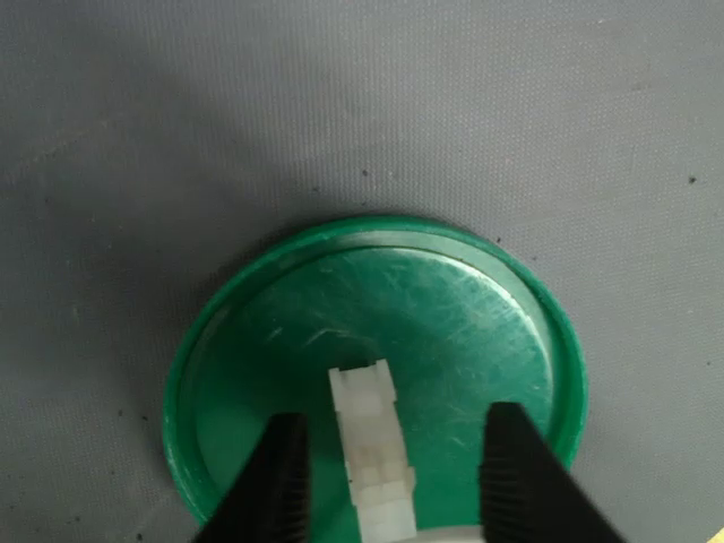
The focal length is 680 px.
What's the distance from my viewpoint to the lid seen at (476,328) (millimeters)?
Looks like 145mm.
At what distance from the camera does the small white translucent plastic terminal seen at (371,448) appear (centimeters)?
I'd say 13.3cm.
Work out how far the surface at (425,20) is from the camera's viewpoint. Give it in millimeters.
Close to 127mm.
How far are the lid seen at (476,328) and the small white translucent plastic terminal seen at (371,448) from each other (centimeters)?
I'd say 3.4cm.
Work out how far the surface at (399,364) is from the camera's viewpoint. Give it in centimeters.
It's roughly 14.7cm from the lens.
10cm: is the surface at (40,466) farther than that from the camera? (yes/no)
yes
